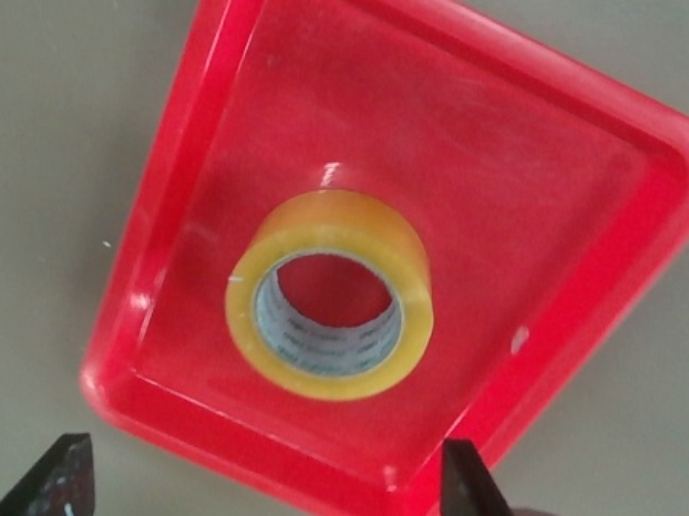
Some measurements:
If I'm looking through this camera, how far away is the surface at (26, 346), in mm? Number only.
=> 418
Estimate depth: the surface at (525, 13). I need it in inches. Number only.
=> 11.3
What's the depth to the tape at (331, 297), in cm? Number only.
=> 37.3
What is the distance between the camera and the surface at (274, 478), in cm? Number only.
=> 41.3
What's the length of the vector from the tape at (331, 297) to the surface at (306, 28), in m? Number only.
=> 0.161
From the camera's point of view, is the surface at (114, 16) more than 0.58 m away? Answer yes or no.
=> No.
